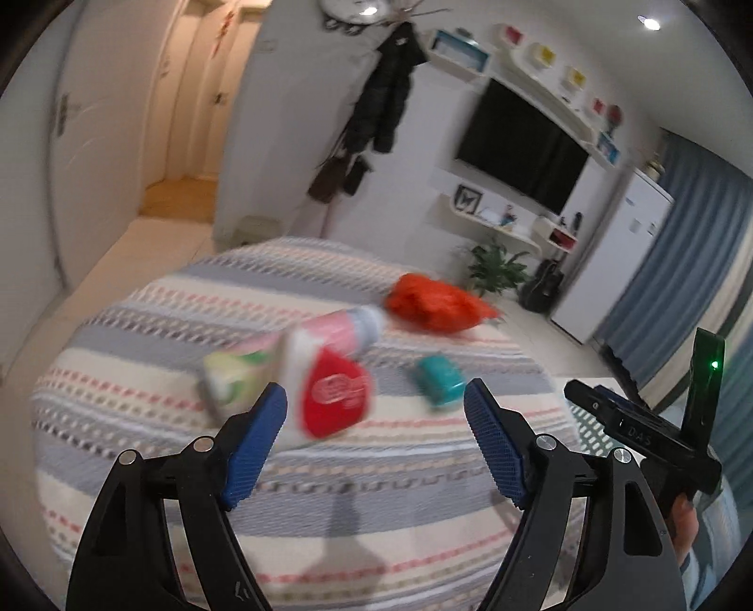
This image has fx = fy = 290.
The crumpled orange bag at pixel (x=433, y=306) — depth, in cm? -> About 33.1 centimetres
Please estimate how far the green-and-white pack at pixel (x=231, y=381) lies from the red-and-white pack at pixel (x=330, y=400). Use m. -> About 0.067 metres
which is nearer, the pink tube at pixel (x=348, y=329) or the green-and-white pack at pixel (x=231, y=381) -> The green-and-white pack
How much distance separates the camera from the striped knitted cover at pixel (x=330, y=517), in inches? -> About 6.5 inches
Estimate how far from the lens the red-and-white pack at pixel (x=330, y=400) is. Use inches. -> About 7.3 inches
